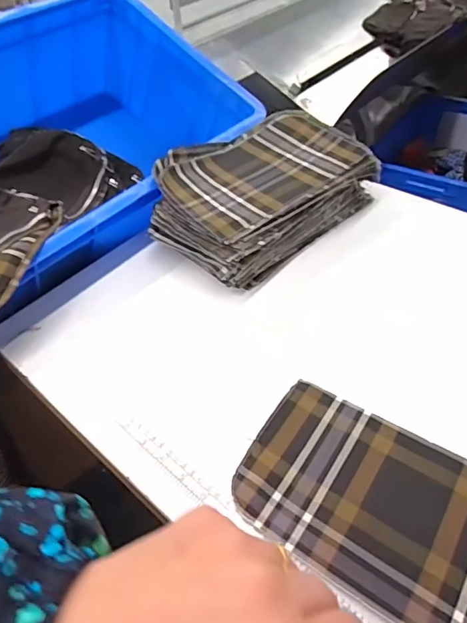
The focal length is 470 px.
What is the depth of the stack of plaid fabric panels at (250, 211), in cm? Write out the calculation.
Edges: (171, 247), (337, 129)
True size ≈ 27.1 cm
Size in pixels = √((337 − 171)² + (247 − 129)²) = 204 px
Distance = focal length × true size / size in pixels = 470 × 27.1 / 204 = 62.4 cm
